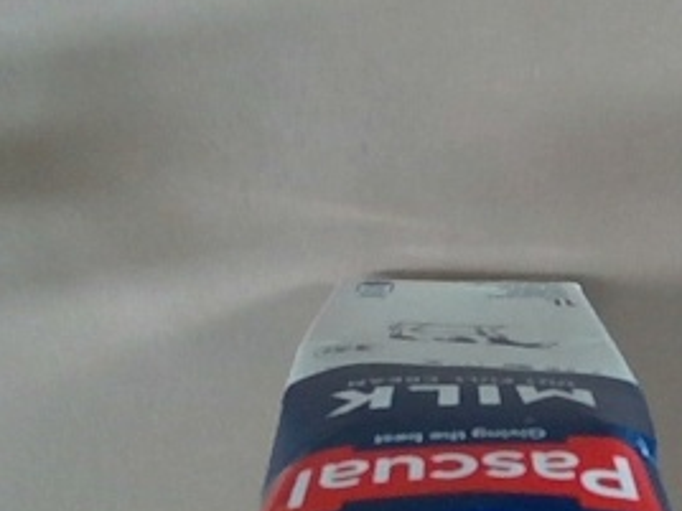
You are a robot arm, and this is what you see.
Input: Find the distance between the point at [95, 245] and the camera. I need it in centimetres. No need to be exact.
Output: approx. 34 cm
Input: If I'm looking through this camera, how far away is the milk at pixel [464, 441]? I need it in centimetres. No need to be exact.
Output: approx. 15 cm
